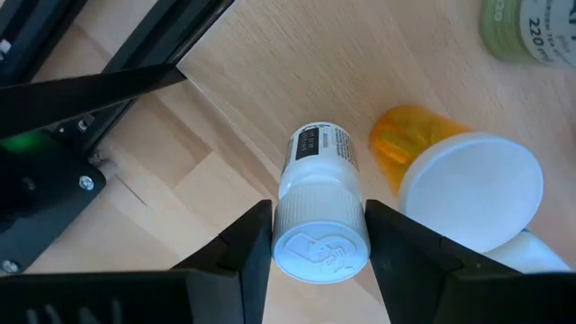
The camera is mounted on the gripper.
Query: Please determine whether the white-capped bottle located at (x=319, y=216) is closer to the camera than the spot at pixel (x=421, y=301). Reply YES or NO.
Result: NO
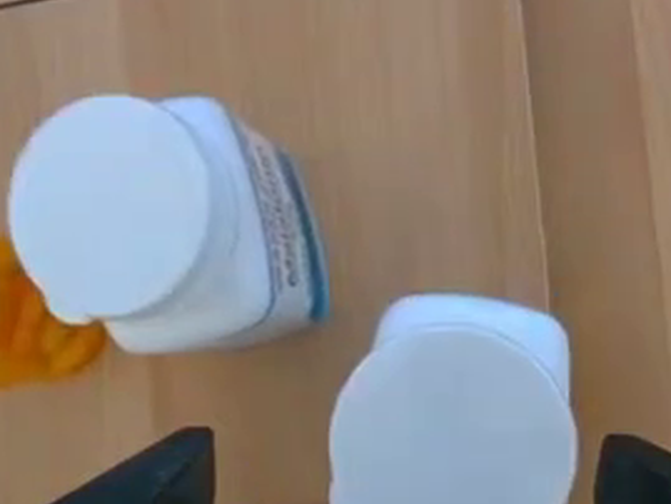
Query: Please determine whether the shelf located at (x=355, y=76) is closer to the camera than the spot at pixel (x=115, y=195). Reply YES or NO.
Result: NO
